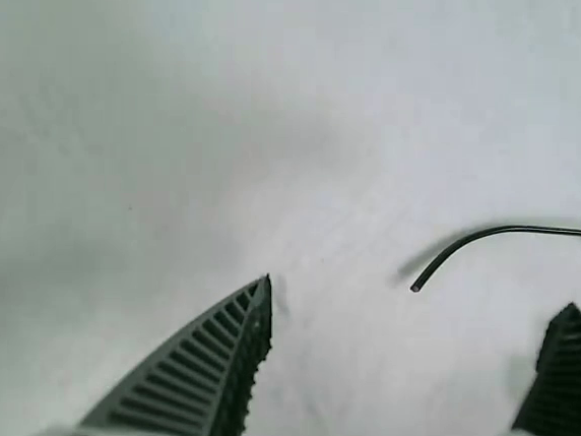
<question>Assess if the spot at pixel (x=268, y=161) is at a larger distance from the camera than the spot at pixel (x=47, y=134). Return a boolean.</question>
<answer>true</answer>
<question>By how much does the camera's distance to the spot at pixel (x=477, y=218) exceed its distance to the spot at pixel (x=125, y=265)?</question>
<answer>approximately 5.9 cm</answer>
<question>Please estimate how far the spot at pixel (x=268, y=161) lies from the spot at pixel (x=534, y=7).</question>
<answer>approximately 20.7 cm</answer>
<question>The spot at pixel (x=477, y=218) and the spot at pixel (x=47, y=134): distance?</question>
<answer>approximately 19.4 cm</answer>
